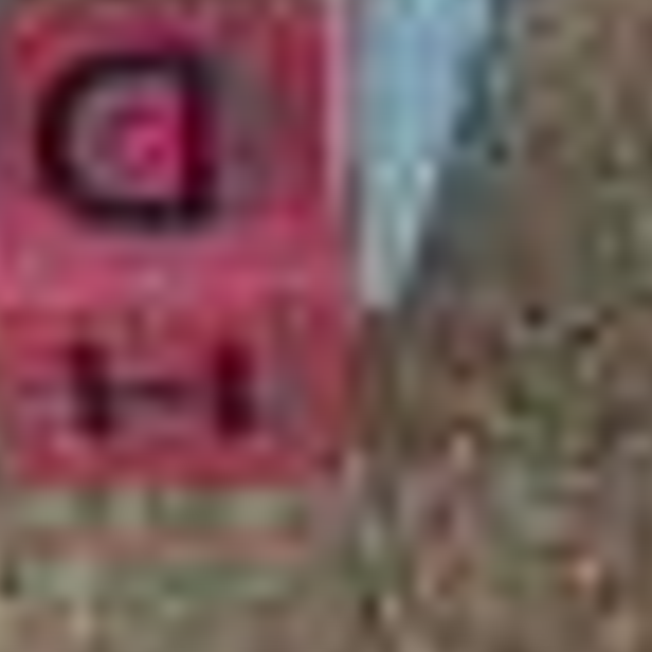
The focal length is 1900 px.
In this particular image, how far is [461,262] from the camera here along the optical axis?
0.20m

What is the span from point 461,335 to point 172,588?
0.128 ft

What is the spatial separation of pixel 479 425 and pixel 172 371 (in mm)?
33

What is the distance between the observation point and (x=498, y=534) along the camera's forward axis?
18.5cm

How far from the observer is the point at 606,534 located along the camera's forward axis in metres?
0.18

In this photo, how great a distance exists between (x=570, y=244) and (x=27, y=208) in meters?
0.06

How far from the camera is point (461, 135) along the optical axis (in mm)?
206

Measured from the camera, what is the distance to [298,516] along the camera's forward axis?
18.7 cm

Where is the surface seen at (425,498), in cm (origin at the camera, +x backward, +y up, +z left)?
(-18.7, -1.7, -1.0)

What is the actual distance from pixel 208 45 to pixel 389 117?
0.02 metres

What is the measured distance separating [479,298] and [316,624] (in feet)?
0.12

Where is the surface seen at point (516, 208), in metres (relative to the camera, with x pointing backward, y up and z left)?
(-0.201, 0.012, -0.020)

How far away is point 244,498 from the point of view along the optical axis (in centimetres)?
18.8

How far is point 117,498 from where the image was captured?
0.618 feet

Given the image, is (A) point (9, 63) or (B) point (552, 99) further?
(B) point (552, 99)

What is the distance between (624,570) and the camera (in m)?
0.18

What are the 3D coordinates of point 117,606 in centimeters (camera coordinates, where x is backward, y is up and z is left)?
(-18.3, -2.7, 2.0)

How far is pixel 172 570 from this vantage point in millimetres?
185
